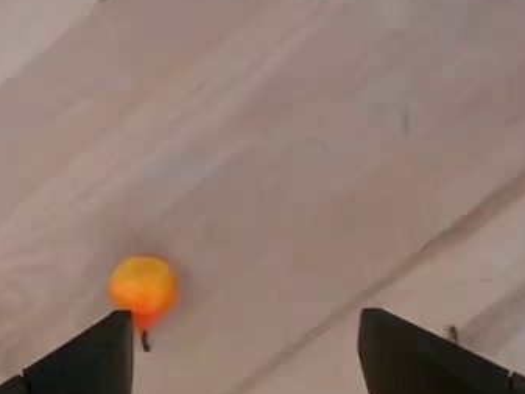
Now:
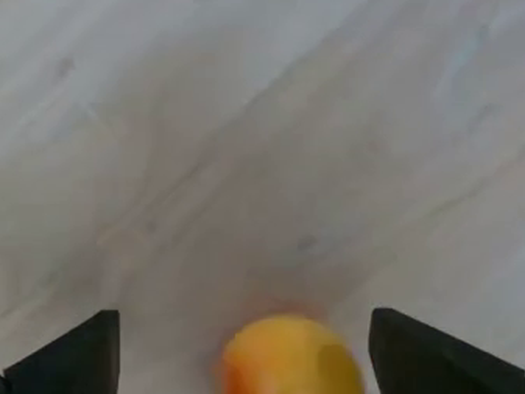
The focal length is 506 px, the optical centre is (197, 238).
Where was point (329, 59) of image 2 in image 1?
[195, 196]
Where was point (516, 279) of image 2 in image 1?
[287, 296]
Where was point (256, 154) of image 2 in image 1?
[164, 234]
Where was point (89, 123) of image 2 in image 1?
[93, 218]
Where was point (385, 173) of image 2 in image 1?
[221, 244]
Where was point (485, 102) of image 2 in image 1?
[265, 215]
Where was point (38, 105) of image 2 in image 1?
[73, 210]
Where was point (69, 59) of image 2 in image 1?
[87, 192]
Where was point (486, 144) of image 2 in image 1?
[267, 233]
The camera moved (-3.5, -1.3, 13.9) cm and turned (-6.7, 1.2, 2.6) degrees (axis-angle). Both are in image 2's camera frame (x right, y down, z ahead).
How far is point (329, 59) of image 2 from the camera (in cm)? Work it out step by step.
Same point in image 1: (195, 196)
Lens distortion: small
Without the rotation = (195, 196) rotated by (6.7, -1.2, -2.6) degrees = (181, 136)
Shift in x = 181 - 329 = -148 px
Pixels from centre = 181 - 197 = -16 px
Depth = (focal length · move right - pixels from centre · move ahead) / shift = (506 · (-3.5) - (-16) · 13.9) / (-148) = (-1771 - (-222.4)) / (-148) = -1548.6 / (-148) = 10.5 cm
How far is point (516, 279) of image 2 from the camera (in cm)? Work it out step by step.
Same point in image 1: (287, 296)
Lens distortion: small
Without the rotation = (287, 296) rotated by (6.7, -1.2, -2.6) degrees = (277, 233)
Shift in x = 277 - 516 = -239 px
Pixels from centre = 277 - 197 = 80 px
Depth = (focal length · move right - pixels from centre · move ahead) / shift = (506 · (-3.5) - 80 · 13.9) / (-239) = (-1771 - 1112) / (-239) = -2883 / (-239) = 12.1 cm
